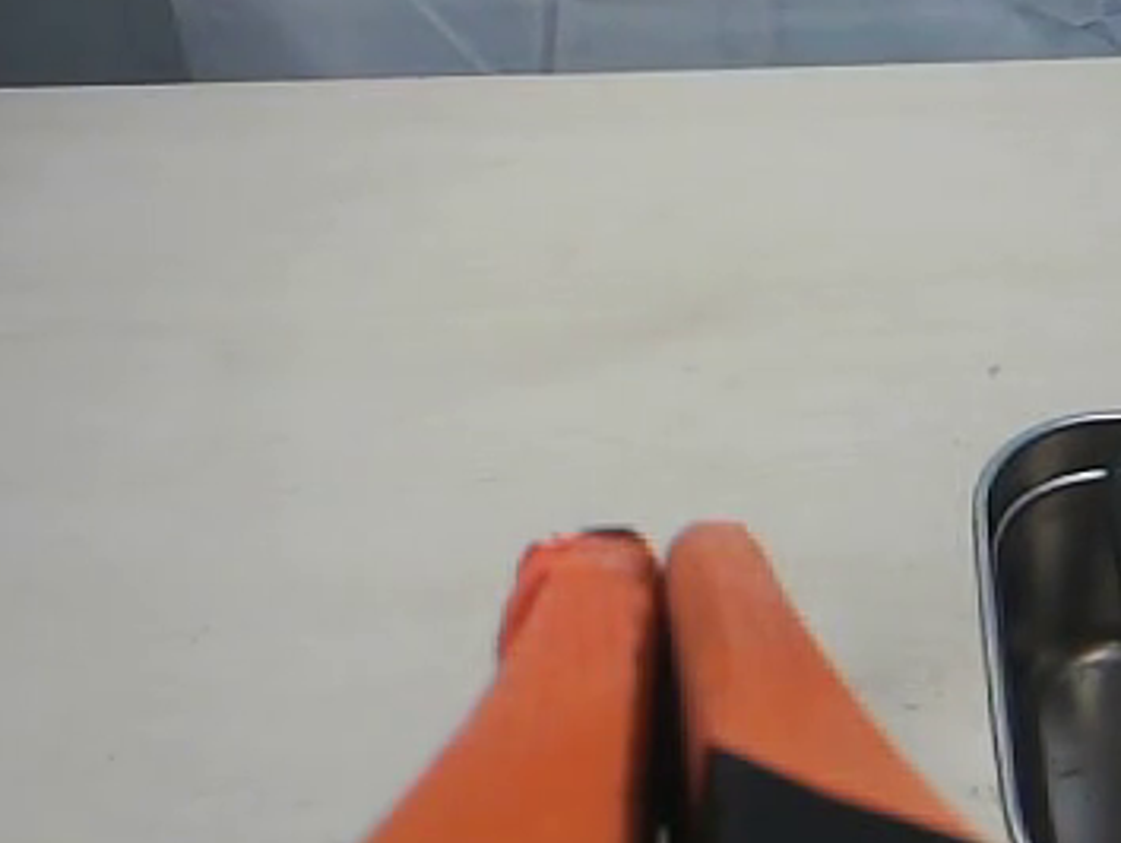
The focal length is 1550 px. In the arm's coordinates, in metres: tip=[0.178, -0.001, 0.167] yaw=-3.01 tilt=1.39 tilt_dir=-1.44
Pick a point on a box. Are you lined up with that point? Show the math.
Box: at (1059, 622)
Where the gripper would land if it went straight down: below the picture
Offset right in the picture ≈ 0.093 m
Offset up in the picture ≈ 0.178 m
Picture right, in the arm's axes = (cos(yaw), sin(yaw)) = (cos(-3.01), sin(-3.01)) = (-0.991, -0.131)
Picture up, in the arm's axes = (-sin(yaw), cos(yaw)) = (0.131, -0.991)
Move = offset right · picture right + offset up · picture up = 0.093 · (-0.991, -0.131) + 0.178 · (0.131, -0.991) = (-0.069, -0.189) m
Goal = tip + move = (0.178, -0.001) + (-0.069, -0.189) = (0.109, -0.190) m
Distance to move = √((-0.069)² + (-0.189)²) = 0.201 m
Lined up (within 0.02 m)? 0.201 ≥ 0.02, so no
